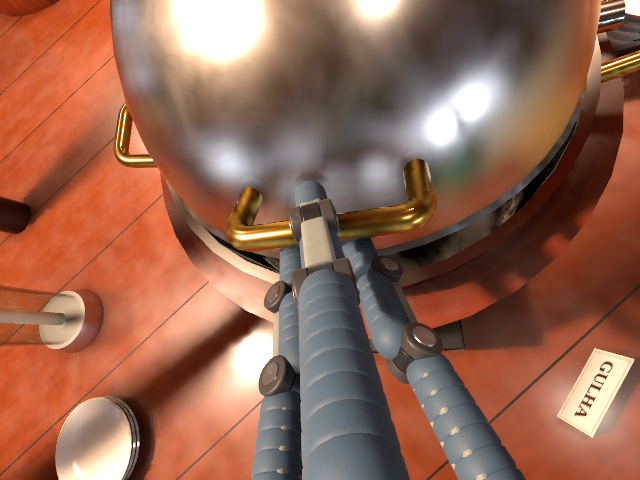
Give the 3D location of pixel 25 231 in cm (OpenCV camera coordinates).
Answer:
(-66.5, -1.9, 77.5)

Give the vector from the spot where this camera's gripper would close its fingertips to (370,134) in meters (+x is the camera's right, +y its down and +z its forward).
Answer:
(0.025, -0.054, 0.002)

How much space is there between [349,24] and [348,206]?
9.3 centimetres

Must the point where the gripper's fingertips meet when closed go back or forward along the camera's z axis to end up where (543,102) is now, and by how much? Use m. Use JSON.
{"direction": "forward", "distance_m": 0.021}

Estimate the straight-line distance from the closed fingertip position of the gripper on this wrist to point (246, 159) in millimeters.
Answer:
66

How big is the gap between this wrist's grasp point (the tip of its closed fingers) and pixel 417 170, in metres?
0.061

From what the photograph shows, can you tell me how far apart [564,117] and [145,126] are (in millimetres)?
283

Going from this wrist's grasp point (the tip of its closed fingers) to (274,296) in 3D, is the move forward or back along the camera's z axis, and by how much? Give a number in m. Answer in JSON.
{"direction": "back", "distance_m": 0.022}

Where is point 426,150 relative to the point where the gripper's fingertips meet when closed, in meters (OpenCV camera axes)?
(0.057, -0.047, 0.010)

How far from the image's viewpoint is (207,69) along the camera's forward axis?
179 millimetres

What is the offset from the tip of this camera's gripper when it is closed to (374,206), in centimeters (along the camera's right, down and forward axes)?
(3.2, -1.9, 3.2)

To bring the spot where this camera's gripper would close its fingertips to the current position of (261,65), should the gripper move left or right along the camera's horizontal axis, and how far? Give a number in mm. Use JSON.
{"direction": "left", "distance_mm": 30}

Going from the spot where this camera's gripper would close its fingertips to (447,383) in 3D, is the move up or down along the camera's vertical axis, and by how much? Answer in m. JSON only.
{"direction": "down", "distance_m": 0.046}

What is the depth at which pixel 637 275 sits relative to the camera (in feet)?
1.476

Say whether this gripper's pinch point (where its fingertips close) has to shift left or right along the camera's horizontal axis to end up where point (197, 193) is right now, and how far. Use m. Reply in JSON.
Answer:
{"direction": "left", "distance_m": 0.088}

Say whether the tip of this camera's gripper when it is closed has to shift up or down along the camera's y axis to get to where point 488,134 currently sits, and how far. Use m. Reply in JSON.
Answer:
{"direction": "up", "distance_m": 0.057}

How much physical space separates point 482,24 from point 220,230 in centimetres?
22.2

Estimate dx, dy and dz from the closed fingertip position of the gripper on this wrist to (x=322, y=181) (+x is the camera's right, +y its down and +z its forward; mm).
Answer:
(1, -32, 20)

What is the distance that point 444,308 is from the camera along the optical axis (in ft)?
1.001

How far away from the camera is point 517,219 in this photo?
0.267 metres
